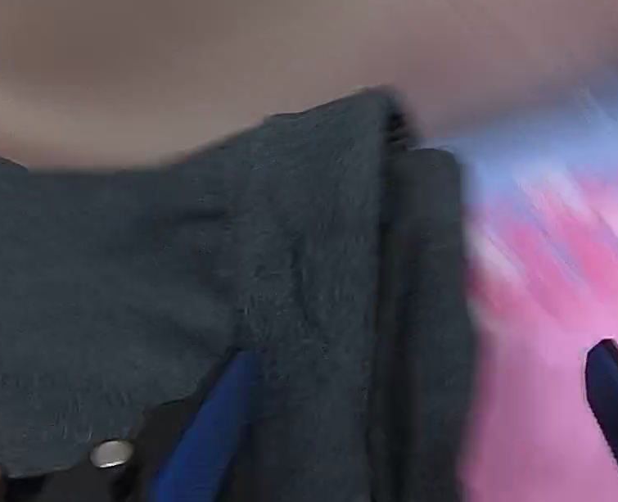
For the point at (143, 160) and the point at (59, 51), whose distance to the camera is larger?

The point at (143, 160).

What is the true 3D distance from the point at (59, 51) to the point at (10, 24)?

5.6 cm.

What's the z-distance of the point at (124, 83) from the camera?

35.2 cm.

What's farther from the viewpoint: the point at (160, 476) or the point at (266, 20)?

The point at (266, 20).

